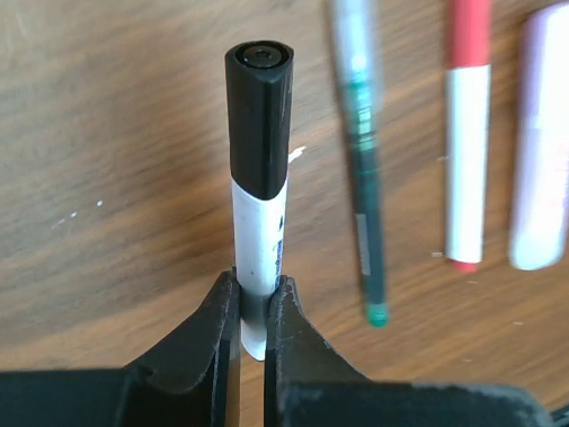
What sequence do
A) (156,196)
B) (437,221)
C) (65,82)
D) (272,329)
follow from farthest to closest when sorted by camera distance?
(437,221), (156,196), (65,82), (272,329)

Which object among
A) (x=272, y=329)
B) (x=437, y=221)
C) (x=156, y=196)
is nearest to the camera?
(x=272, y=329)

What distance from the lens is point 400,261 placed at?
20.4 cm

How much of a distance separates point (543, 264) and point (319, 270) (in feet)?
0.368

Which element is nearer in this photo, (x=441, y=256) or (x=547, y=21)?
(x=547, y=21)

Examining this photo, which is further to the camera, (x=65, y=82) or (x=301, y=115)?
(x=301, y=115)

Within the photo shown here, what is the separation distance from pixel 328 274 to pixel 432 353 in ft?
0.276

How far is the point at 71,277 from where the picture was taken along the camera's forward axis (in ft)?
0.537

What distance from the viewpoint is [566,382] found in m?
0.277

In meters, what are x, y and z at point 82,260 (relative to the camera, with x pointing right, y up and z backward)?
(-0.075, -0.018, -0.162)

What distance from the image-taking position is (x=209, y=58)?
14.8 cm

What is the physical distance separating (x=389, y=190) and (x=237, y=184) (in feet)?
0.348

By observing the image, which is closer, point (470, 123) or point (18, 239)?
point (18, 239)

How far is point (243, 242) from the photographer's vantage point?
0.111 m

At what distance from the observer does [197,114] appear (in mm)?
154

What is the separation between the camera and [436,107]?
17.9cm

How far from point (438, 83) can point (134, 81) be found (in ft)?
0.381

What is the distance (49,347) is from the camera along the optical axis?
171 millimetres

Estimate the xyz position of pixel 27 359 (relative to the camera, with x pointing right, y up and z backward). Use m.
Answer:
(-0.101, -0.058, -0.171)

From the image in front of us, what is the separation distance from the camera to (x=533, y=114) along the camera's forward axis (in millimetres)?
179

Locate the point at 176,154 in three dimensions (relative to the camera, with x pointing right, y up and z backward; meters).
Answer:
(-0.039, 0.021, -0.158)

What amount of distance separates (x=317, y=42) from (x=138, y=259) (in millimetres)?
105
